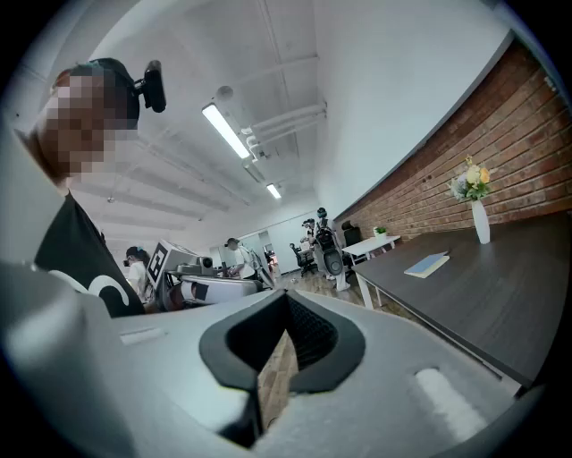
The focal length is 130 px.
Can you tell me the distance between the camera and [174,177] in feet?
8.437

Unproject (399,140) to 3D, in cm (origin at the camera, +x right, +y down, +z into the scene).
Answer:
(84.6, -63.5, 74.5)

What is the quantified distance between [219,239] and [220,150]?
130.91 inches

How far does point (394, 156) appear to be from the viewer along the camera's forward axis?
867 mm

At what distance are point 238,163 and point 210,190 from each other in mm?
1352

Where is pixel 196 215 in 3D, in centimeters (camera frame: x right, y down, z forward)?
(-325.5, -36.8, 435.5)

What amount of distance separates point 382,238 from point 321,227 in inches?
40.87

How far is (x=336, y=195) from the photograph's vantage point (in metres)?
2.890

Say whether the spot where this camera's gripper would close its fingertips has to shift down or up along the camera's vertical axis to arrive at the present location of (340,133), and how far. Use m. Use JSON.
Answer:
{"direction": "up", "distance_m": 1.298}

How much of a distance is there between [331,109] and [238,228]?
452.1 centimetres

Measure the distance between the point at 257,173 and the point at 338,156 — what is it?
1685 mm

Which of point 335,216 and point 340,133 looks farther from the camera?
point 335,216

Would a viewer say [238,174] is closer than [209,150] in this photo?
No

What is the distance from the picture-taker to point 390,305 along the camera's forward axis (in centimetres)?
120.6

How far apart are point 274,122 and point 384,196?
173.5 cm

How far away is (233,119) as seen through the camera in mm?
1668

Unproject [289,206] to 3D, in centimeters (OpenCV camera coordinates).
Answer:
(9.4, -70.6, 494.2)

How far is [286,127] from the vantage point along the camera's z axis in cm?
172.3

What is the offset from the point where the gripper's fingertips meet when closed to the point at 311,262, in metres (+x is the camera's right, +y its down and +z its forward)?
(0.836, 1.187, 4.279)

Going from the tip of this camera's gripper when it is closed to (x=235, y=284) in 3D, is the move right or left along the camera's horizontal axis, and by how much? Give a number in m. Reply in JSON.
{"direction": "left", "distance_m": 0.049}

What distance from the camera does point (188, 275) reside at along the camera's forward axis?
0.147 m

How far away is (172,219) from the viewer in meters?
3.963

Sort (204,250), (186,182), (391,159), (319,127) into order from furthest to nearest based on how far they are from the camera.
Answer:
1. (204,250)
2. (186,182)
3. (319,127)
4. (391,159)

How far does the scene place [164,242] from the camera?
160mm

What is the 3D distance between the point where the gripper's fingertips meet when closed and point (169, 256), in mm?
152

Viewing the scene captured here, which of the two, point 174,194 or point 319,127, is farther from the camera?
point 174,194

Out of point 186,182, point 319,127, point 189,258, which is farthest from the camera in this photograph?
point 186,182
